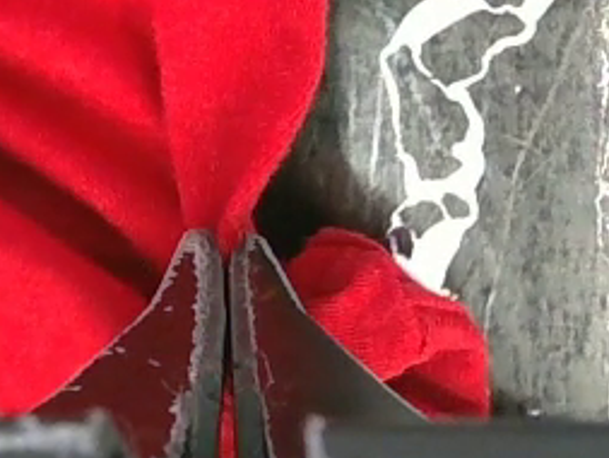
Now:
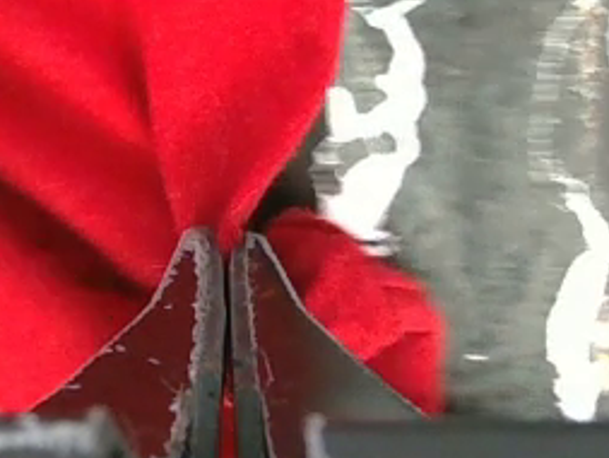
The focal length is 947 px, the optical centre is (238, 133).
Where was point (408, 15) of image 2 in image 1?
[471, 87]
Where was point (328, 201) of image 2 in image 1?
[396, 259]
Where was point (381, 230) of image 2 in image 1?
[446, 288]
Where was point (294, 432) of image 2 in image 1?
on the gripper
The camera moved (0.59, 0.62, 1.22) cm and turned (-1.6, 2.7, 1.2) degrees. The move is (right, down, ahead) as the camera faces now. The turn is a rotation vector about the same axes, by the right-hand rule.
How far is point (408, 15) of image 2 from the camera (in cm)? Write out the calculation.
Match in image 1: (471, 87)
Lens distortion: small
Without the rotation = (471, 87) rotated by (1.6, -2.7, -1.2) degrees = (423, 57)
Shift in y = 57 - 15 = 42 px
Pixels from centre = 57 - 133 = -76 px
Depth = (focal length · move down - pixels from centre · move ahead) / shift = (947 · 0.62 - (-76) · 1.22) / 42 = (587.14 - (-92.72)) / 42 = 679.86 / 42 = 16.2 cm
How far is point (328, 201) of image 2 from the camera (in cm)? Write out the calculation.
Match in image 1: (396, 259)
Lens distortion: small
Without the rotation = (396, 259) rotated by (1.6, -2.7, -1.2) degrees = (352, 229)
Shift in y = 229 - 201 = 28 px
Pixels from centre = 229 - 133 = 96 px
Depth = (focal length · move down - pixels from centre · move ahead) / shift = (947 · 0.62 - 96 · 1.22) / 28 = (587.14 - 117.12) / 28 = 470.02 / 28 = 16.8 cm
